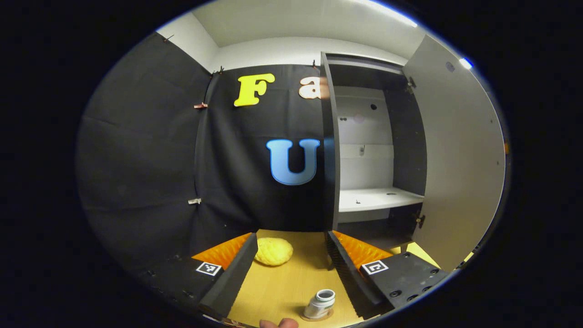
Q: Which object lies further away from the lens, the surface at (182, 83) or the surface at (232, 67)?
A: surface at (232, 67)
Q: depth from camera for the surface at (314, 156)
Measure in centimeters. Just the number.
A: 84.9
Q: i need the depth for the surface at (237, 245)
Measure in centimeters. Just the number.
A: 11.2
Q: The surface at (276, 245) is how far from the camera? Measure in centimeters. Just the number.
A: 50.6
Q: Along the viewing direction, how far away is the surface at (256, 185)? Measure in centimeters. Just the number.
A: 86.0
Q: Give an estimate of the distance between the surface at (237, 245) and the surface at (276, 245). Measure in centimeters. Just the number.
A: 48.4
